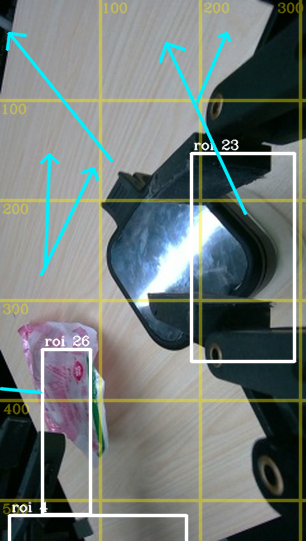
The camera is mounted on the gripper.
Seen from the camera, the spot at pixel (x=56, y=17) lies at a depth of 311 mm.
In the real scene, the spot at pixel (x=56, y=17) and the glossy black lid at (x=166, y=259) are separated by 352 mm, point to point.
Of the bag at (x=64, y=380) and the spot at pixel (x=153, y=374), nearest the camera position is the spot at pixel (x=153, y=374).
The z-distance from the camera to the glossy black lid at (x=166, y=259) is 133 mm.
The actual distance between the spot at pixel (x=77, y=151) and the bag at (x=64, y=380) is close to 264 mm.
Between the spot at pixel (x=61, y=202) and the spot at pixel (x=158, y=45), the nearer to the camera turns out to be the spot at pixel (x=158, y=45).
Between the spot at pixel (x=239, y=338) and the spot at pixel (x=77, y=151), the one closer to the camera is the spot at pixel (x=239, y=338).
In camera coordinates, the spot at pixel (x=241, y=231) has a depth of 110 mm.
